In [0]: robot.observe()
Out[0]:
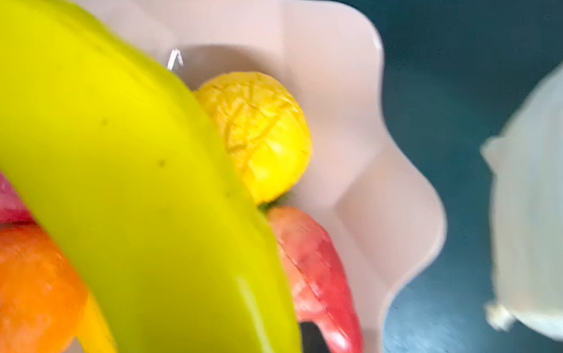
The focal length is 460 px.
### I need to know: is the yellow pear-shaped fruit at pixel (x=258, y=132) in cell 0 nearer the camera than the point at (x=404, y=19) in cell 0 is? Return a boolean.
true

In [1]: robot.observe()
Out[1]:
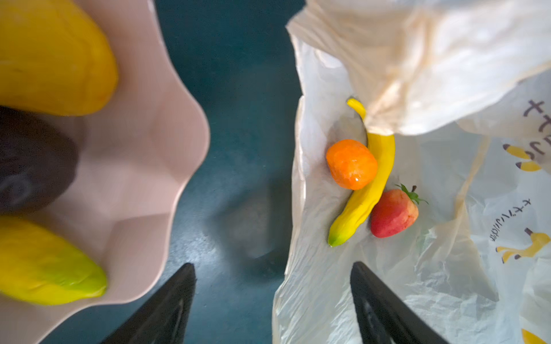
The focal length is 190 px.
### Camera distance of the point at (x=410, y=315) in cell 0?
Roughly 31.6 centimeters from the viewpoint.

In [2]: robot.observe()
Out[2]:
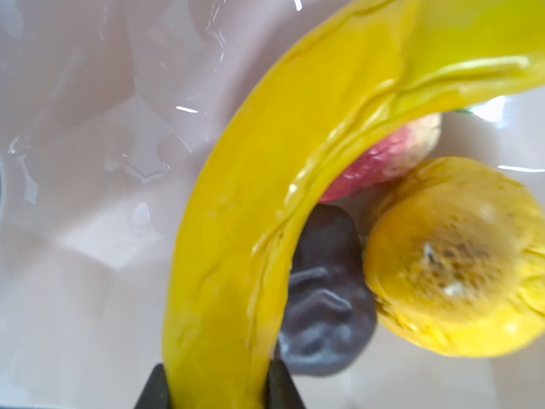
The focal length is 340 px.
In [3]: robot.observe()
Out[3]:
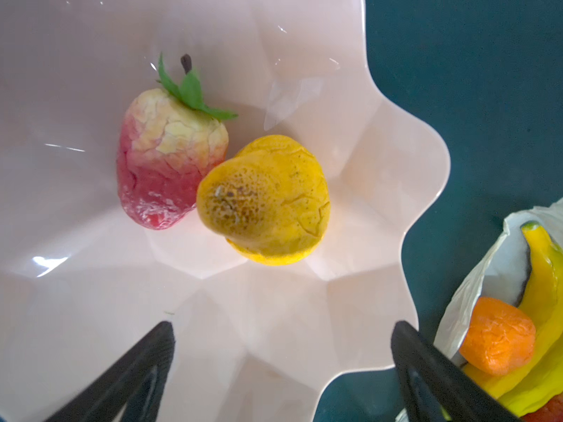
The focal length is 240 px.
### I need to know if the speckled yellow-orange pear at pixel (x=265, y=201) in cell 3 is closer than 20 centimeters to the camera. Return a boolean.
true

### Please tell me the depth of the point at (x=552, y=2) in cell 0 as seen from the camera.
The depth is 32.2 centimeters.

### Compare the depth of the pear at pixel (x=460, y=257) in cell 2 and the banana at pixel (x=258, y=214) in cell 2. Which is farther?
The pear, it's more distant.

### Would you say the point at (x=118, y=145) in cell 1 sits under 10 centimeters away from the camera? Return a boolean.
false

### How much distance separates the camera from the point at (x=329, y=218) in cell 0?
27.0 centimeters from the camera.

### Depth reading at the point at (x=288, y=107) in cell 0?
Estimated at 21.7 centimeters.

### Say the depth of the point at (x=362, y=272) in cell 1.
8.7 centimeters.

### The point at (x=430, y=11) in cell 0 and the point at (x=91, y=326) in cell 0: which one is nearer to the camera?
The point at (x=91, y=326) in cell 0, by the look of it.

